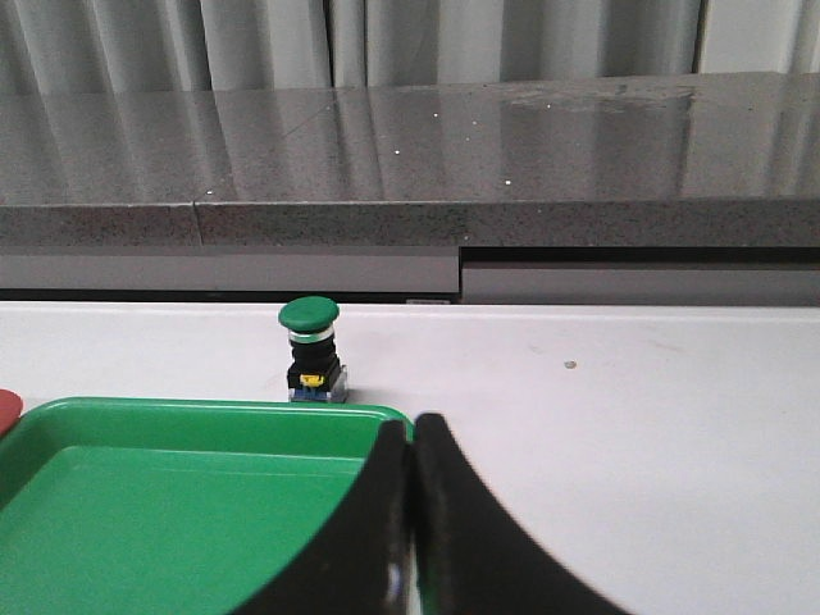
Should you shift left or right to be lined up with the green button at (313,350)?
Left, that's it.

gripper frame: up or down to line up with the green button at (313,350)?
For pointing at the green button at (313,350), the required vertical shift in gripper coordinates is down.

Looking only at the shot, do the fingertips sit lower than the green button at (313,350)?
Yes.

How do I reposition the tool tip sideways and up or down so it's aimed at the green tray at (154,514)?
The move is 14.3cm to the left and 16.7cm down.

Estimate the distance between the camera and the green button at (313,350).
Depth: 39.7cm.

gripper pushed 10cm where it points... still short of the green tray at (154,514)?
Yes

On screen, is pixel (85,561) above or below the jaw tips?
In the frame, pixel (85,561) is below the jaw tips.

